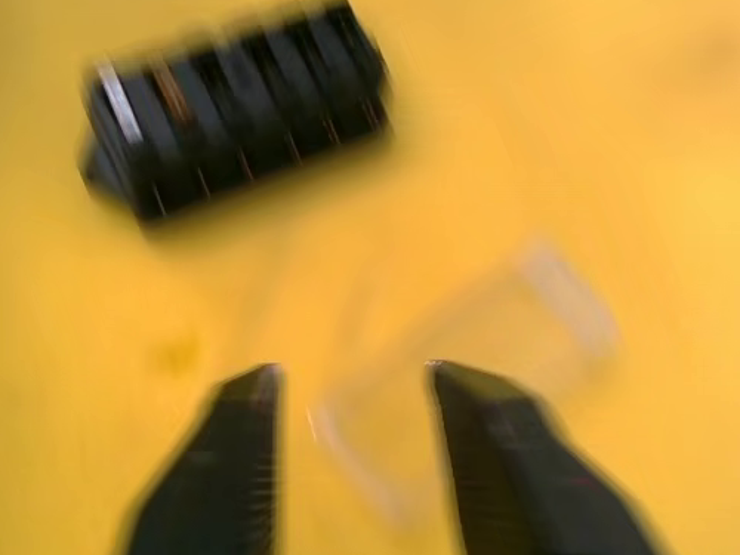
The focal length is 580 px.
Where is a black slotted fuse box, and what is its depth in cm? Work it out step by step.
Pixel: (194, 125)
Opposite edges: (86, 155), (385, 71)
Apparent span = sqrt((385 - 86)^2 + (155 - 71)^2) = 311 px
Actual span ≈ 10.1 cm
Distance = focal length * actual span / apparent span = 580 * 10.1 / 311 = 18.8 cm
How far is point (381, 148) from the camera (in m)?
0.20
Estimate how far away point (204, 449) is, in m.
0.07
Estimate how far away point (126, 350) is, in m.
0.17
